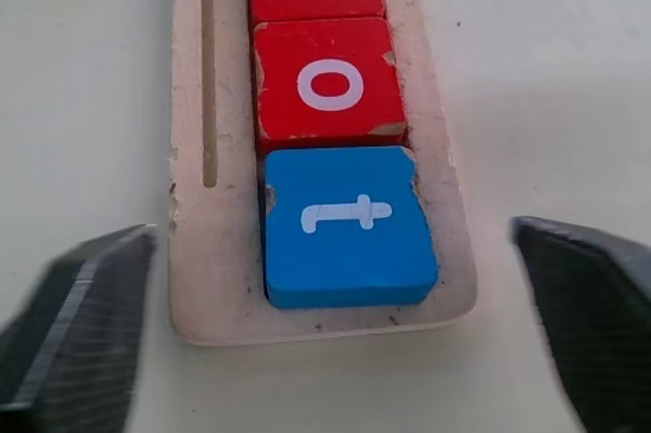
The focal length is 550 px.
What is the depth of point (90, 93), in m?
0.127
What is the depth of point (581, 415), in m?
0.079
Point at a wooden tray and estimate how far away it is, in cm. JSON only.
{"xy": [220, 309], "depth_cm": 10.4}
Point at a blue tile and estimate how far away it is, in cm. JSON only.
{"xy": [346, 230], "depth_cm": 10.1}
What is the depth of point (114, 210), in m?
0.114
